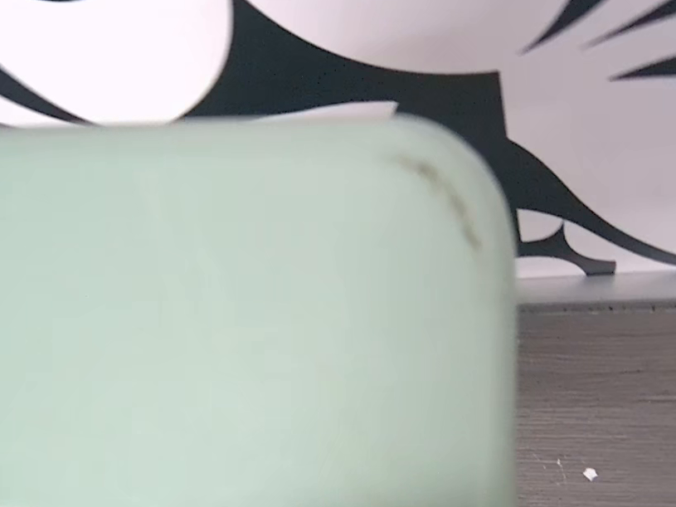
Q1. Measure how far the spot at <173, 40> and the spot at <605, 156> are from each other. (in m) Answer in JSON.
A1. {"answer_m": 0.249}

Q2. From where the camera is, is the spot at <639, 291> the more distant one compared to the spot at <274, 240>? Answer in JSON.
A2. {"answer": true}

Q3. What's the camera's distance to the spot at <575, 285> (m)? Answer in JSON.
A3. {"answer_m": 0.425}

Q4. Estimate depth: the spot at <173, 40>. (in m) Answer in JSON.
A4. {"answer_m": 0.314}

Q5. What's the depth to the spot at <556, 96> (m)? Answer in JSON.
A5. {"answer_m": 0.301}

